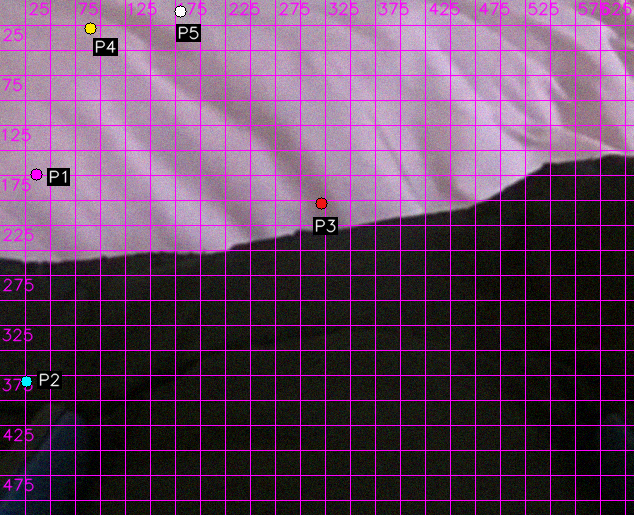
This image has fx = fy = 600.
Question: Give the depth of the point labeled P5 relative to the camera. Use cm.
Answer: 24.6 centimeters

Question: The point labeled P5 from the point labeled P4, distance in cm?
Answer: 4.2 centimeters

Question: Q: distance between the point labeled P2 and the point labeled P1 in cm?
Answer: 8.8 centimeters

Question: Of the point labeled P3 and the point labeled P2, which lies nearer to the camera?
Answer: the point labeled P2

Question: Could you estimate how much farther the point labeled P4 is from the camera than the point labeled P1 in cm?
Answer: 4.8 centimeters

